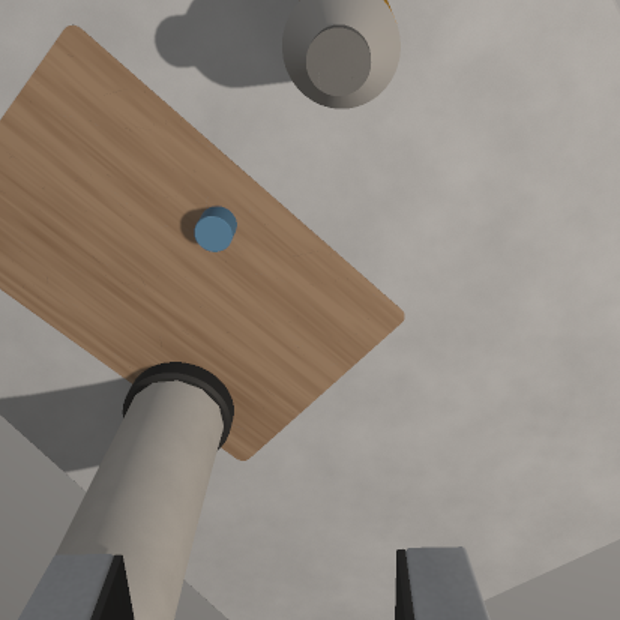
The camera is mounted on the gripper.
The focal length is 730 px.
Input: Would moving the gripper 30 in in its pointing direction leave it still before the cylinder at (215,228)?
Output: no
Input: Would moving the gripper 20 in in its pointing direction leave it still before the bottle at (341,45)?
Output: no
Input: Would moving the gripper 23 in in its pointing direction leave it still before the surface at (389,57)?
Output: no
